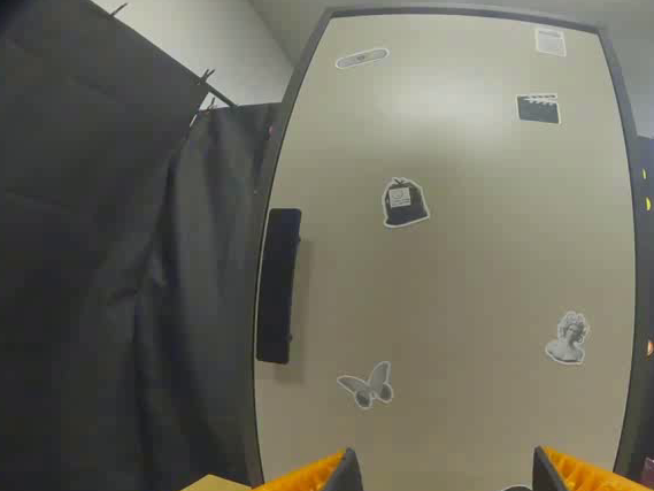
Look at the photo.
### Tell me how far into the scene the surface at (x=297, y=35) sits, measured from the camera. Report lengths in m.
2.024

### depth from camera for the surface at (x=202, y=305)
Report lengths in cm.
105.7

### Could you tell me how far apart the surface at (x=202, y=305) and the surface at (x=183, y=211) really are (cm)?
34.4

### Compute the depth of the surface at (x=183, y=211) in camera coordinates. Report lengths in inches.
45.3

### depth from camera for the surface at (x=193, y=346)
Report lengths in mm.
1020

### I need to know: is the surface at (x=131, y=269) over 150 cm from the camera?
No.

